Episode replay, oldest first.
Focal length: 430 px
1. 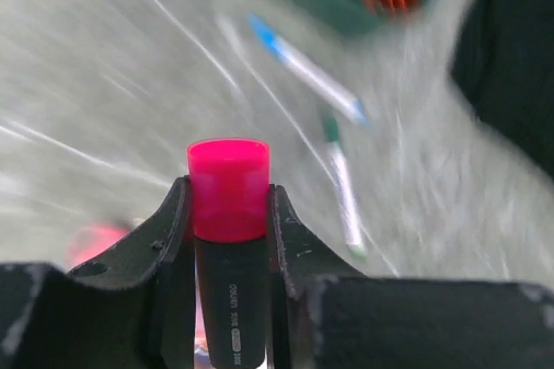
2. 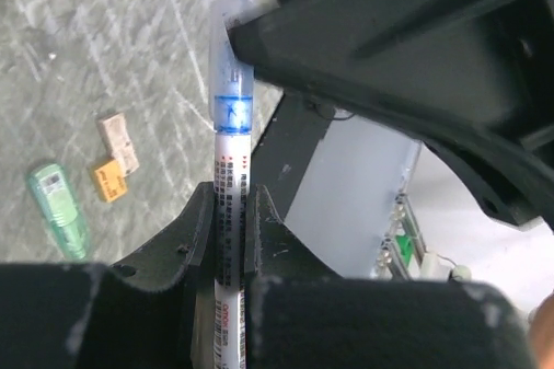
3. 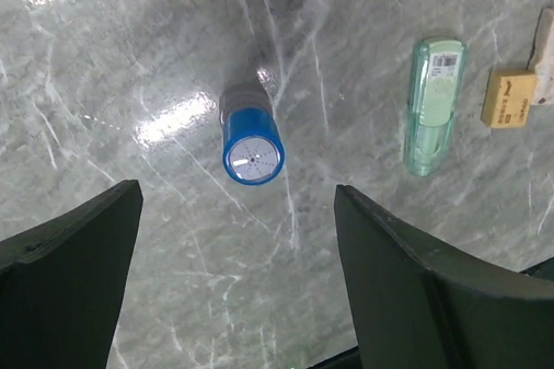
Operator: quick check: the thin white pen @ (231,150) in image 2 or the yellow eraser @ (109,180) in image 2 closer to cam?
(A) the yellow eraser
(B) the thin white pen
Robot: B
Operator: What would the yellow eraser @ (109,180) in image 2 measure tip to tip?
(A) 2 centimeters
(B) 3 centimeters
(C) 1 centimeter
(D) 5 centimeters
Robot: B
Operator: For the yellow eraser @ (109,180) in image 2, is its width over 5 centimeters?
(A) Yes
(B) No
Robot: B
